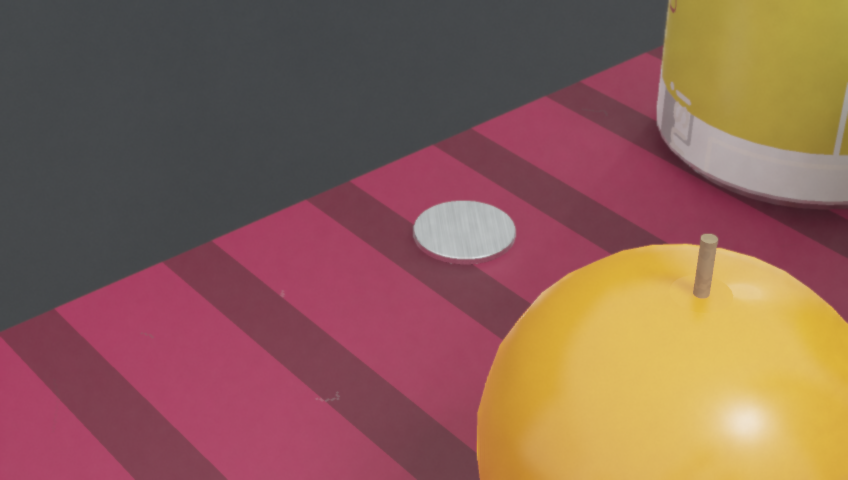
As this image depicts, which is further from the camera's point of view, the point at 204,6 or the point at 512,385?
the point at 204,6

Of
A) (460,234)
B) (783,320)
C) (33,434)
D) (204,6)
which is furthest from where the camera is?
(204,6)

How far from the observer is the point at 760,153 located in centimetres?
33.3

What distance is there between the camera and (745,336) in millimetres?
205

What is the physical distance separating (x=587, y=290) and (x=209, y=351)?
107mm

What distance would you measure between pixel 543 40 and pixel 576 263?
1.529ft

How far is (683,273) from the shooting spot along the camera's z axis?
0.216 metres

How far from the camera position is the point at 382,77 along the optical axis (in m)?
0.704

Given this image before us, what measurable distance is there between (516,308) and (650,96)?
0.105m

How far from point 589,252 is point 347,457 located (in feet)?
0.286

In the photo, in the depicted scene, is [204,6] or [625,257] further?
[204,6]

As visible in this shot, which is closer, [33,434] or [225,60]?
[33,434]

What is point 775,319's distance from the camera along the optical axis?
20.9 cm

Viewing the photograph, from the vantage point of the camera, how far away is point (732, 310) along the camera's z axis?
0.208 m

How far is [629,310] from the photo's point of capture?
0.690ft

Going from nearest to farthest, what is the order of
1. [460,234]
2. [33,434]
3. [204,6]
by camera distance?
[33,434] → [460,234] → [204,6]

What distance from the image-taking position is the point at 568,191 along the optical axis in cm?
34.8

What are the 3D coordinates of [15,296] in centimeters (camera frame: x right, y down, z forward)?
(-18.0, 2.5, 61.5)

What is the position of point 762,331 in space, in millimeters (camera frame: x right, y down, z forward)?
(50, 14, 206)

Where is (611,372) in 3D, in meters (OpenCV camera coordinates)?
(0.027, 0.019, 0.204)

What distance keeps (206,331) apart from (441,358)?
2.03 inches

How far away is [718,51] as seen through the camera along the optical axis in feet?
1.077

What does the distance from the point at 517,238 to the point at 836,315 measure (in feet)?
0.391
